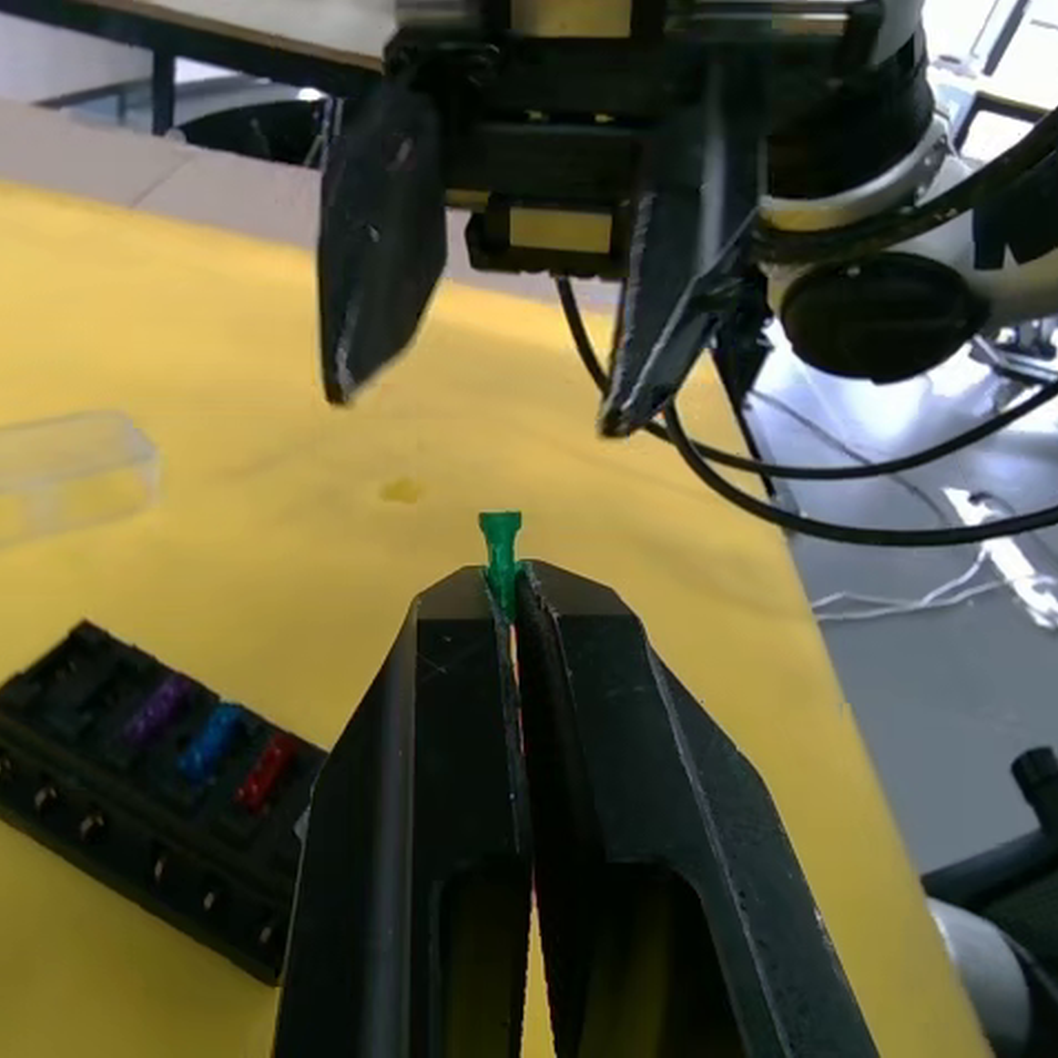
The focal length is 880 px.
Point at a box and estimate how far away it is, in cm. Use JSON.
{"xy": [154, 784], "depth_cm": 18.9}
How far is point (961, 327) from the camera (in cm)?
28.7
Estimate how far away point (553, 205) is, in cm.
15.3
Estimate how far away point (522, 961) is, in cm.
6.1
